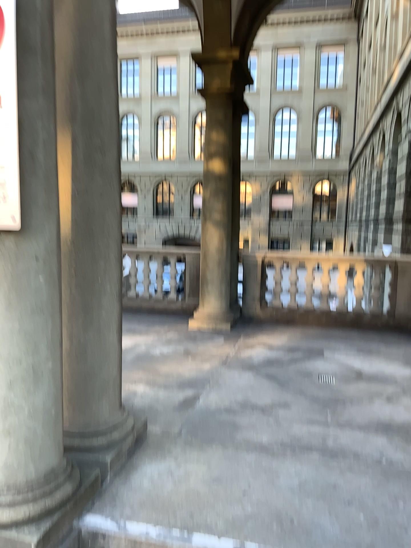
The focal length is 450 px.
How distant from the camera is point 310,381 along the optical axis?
381 cm

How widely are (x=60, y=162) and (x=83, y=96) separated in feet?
1.40

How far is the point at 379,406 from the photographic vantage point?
325 centimetres

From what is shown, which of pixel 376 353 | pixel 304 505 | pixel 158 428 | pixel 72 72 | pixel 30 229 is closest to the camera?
pixel 30 229

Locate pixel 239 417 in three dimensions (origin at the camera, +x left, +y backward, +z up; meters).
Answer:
(-0.25, -3.19, -1.05)

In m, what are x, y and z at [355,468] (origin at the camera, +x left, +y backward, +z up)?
(-0.85, -2.57, -1.14)

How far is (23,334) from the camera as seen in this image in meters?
1.96

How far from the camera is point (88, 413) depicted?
2.68 meters

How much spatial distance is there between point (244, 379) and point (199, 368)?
475 millimetres

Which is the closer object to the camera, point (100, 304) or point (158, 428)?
point (100, 304)

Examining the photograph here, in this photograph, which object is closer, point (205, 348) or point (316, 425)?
point (316, 425)

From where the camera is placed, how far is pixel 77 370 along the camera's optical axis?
262 centimetres

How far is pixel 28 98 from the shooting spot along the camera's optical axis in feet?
6.17

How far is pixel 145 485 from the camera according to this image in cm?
240

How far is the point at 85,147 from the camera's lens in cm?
251

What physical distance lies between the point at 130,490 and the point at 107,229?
1415mm

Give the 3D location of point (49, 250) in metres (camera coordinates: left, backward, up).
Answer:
(0.69, -2.02, 0.08)

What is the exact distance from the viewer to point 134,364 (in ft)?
13.7

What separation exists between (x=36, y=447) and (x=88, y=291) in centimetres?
88

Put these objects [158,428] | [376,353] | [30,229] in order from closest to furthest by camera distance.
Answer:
[30,229]
[158,428]
[376,353]

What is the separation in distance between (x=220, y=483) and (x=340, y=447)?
2.74ft

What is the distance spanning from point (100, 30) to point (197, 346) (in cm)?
332

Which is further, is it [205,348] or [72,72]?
[205,348]
